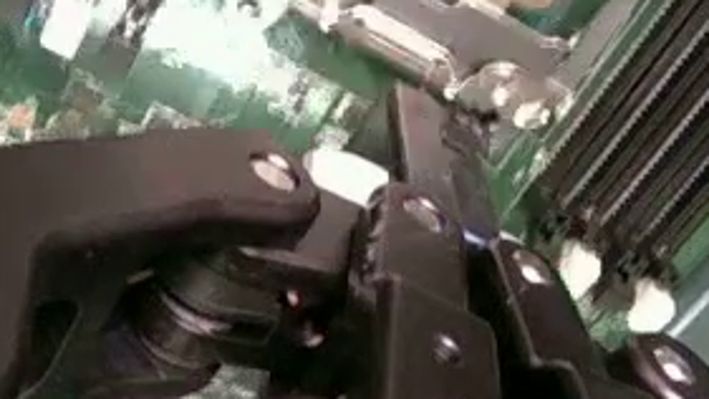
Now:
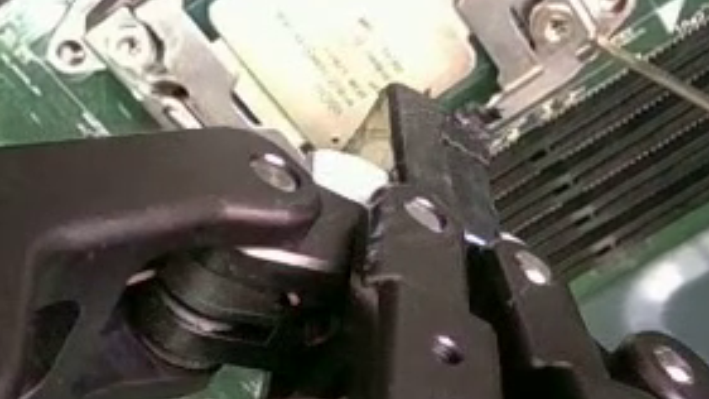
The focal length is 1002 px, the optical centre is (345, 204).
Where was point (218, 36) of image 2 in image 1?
out of view
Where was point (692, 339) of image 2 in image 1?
out of view
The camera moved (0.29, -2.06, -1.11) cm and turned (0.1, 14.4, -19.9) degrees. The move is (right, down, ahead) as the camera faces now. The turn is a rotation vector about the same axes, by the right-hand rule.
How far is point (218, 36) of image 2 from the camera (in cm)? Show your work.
Match in image 1: out of view, so can't triangulate
Estimated depth: about 19.5 cm
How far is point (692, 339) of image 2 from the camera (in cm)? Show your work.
Match in image 1: out of view, so can't triangulate
Estimated depth: about 21.7 cm
